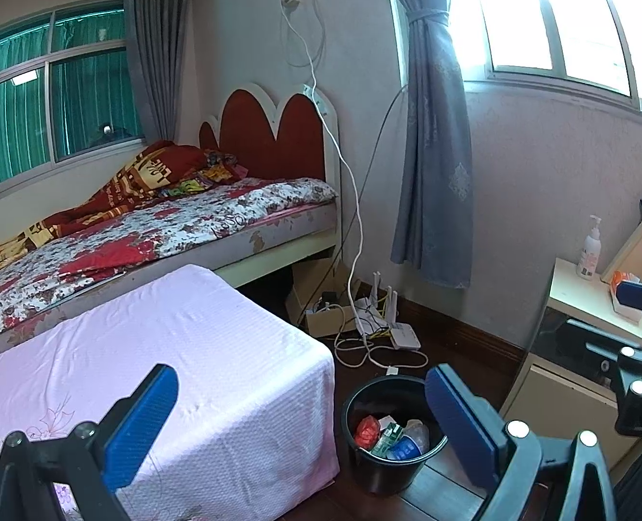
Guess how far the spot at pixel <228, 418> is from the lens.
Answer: approx. 342 millimeters
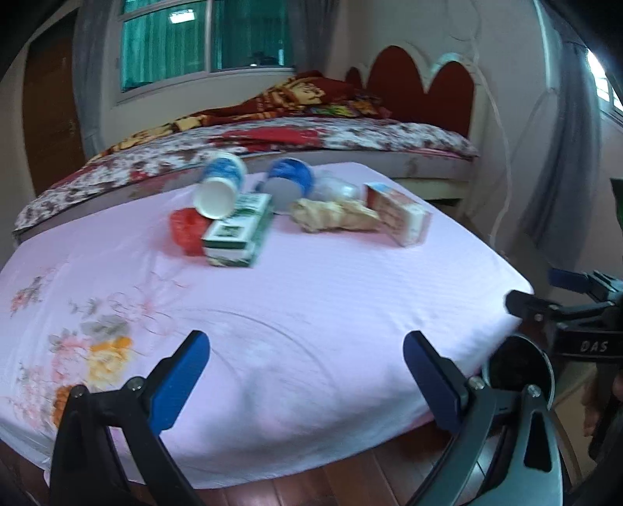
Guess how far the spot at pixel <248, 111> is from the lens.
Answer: approx. 1277 millimeters
